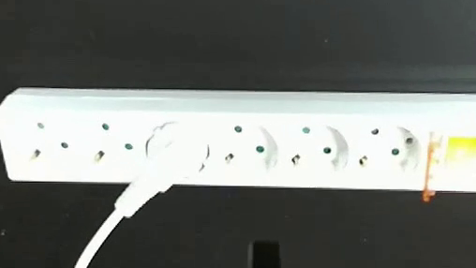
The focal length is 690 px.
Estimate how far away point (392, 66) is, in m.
0.420
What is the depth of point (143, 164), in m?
0.428
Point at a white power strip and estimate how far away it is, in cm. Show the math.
Pixel: (294, 140)
Edge pixels: (266, 185), (267, 92)
Size in the image = √((267 - 266)² + (185 - 92)²) = 93 px
Physical size ≈ 5.8 cm
Depth = focal length × physical size / size in the image = 690 × 5.8 / 93 = 43.0 cm
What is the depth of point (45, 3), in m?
0.418
